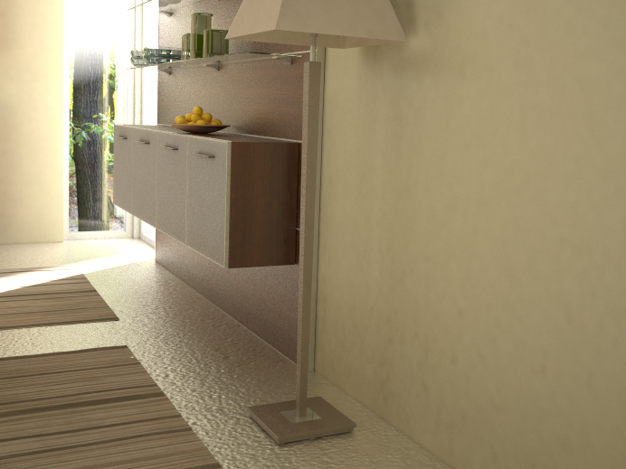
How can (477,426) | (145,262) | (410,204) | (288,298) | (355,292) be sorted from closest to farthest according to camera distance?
(477,426) → (410,204) → (355,292) → (288,298) → (145,262)

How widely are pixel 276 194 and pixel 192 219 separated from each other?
591mm

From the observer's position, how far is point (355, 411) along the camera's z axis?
10.6 ft

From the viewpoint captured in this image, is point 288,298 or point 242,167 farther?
point 288,298

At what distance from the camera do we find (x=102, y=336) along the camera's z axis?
4192mm

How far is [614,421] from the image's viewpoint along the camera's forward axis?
6.70ft

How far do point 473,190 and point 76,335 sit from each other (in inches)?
97.1

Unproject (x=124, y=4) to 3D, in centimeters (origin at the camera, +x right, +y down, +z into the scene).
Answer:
(-162, -199, 694)

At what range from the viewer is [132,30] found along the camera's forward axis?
6.98 m

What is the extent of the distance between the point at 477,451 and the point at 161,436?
1128 millimetres

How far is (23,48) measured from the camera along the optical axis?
6.56 m

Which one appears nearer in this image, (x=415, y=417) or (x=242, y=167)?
(x=415, y=417)

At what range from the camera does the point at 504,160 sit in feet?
7.87

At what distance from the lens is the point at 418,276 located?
2.87m

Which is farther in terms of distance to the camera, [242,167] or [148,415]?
[242,167]

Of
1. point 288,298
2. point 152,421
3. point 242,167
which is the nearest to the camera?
point 152,421

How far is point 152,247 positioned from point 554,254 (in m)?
5.03

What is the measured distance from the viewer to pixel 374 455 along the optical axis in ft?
9.26

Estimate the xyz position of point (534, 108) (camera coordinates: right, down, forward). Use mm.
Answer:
(638, -362, 2265)

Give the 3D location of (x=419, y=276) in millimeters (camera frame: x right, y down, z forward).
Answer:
(381, 152, 2867)

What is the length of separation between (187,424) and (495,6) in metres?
1.86

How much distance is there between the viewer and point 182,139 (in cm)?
418

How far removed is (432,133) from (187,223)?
5.78 feet
